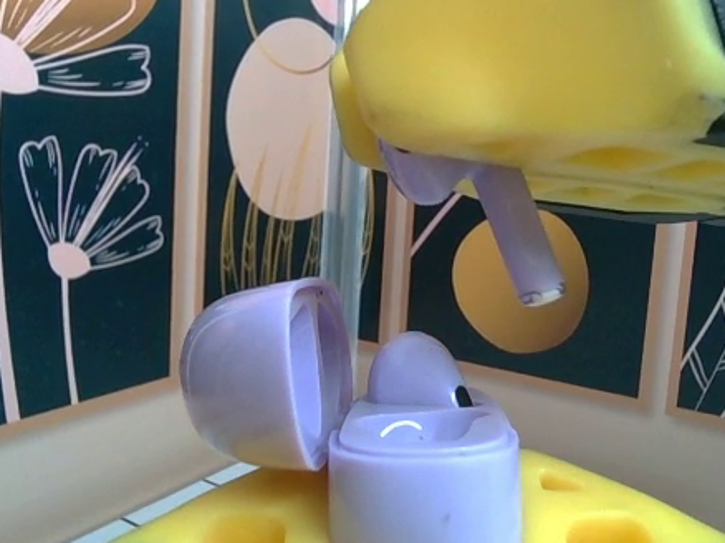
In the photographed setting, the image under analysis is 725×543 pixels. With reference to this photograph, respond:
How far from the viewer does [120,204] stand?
2.098ft

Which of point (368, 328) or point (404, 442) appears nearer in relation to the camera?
point (404, 442)

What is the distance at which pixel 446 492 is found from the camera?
6.1cm

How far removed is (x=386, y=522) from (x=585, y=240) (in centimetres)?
72.9

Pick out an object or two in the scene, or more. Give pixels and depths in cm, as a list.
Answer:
- lilac earbud [522,242]: 7.6 cm
- open lilac case [422,490]: 6.1 cm
- seated earbud [419,361]: 8.2 cm

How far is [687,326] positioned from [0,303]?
662 mm

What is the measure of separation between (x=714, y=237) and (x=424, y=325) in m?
0.374

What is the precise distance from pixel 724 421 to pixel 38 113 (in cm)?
72.6

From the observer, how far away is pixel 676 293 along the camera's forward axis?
690 mm

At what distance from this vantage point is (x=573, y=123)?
2.50 inches

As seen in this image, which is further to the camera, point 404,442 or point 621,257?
point 621,257

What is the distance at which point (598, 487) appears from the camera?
0.077 meters

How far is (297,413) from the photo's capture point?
0.071 metres

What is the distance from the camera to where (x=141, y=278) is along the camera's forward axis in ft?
2.208

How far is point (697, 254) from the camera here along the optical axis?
2.210ft

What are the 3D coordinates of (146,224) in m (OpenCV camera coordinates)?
(-0.213, -0.047, 0.667)

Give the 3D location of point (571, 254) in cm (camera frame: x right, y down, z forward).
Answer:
(24.7, -2.0, 75.3)

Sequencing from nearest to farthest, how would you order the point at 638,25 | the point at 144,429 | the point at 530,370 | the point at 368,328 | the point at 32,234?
the point at 638,25 < the point at 32,234 < the point at 144,429 < the point at 530,370 < the point at 368,328
